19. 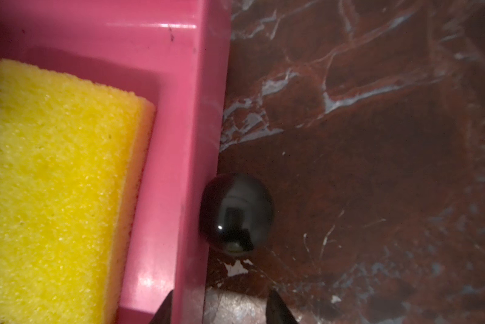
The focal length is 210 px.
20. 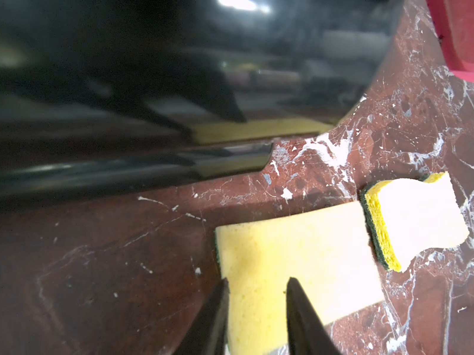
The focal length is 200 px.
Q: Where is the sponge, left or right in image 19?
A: left
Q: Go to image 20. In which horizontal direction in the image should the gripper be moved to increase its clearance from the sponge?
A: left
